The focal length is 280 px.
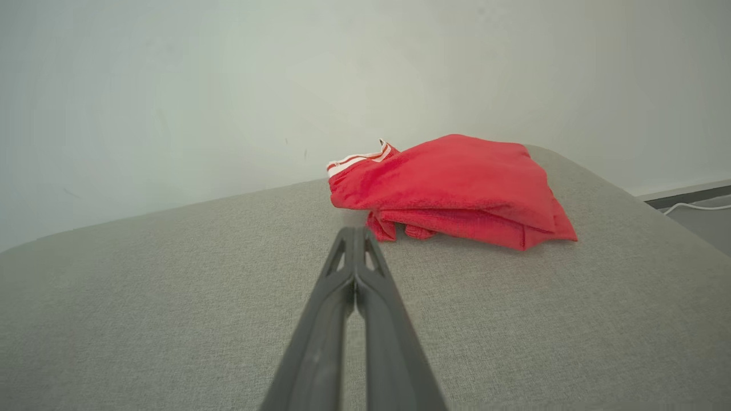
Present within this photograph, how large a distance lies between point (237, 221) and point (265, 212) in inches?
1.41

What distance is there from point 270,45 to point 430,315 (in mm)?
506

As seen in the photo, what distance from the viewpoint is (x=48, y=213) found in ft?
2.06

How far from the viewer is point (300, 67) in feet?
1.67

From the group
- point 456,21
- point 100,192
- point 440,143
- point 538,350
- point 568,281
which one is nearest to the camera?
point 538,350

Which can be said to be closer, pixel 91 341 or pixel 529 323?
pixel 529 323

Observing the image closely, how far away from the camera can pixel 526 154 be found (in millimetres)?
304

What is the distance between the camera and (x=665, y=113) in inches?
23.13

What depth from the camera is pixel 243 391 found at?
0.19 m

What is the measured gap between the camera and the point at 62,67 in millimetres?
481

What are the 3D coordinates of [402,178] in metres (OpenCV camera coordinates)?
(0.036, -0.024, 0.257)

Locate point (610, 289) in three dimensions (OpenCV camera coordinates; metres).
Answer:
(0.197, 0.067, 0.215)

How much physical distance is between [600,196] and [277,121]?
1.733ft

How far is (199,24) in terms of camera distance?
46.6 cm

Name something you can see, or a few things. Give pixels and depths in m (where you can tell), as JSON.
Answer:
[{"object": "white cable", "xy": [694, 206]}, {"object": "garment", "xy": [456, 189], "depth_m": 0.242}]

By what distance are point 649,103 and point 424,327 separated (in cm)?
75.0

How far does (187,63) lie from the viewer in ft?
1.62

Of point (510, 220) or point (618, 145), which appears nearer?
point (510, 220)
